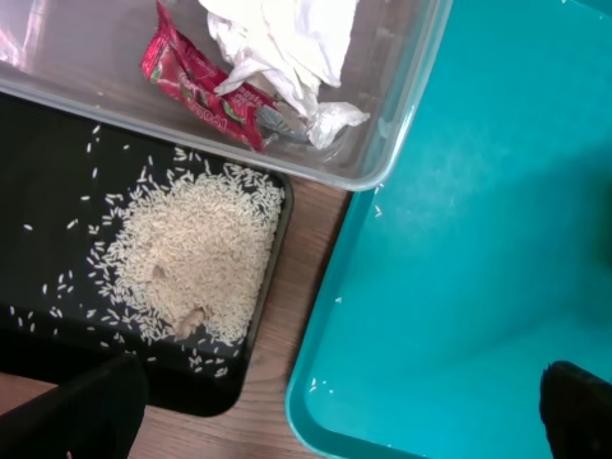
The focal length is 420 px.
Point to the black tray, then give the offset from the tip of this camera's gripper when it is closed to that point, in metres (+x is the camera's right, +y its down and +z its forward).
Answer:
[12,255], offset (-0.226, -0.014, 0.234)

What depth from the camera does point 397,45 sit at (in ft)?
0.937

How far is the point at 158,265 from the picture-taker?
12.79 inches

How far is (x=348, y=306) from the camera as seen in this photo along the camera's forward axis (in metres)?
0.327

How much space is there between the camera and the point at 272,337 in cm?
33.2

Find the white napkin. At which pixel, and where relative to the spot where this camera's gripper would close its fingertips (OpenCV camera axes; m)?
[287, 46], offset (-0.020, -0.148, 0.166)

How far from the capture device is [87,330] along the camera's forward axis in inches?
13.20

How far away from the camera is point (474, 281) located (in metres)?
0.322

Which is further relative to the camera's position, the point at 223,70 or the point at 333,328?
the point at 333,328

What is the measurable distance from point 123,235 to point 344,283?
171 millimetres

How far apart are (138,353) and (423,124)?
284 mm

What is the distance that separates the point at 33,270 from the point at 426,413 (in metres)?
0.329

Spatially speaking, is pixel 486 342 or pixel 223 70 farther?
pixel 486 342

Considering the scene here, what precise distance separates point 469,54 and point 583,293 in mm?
215

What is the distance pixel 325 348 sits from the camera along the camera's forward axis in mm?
332

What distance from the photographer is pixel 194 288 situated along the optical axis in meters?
0.326

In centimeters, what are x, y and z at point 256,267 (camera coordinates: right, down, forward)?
(-3.7, 2.9, 32.2)

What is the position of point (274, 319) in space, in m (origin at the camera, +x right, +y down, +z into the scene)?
(-0.024, 0.071, 0.331)
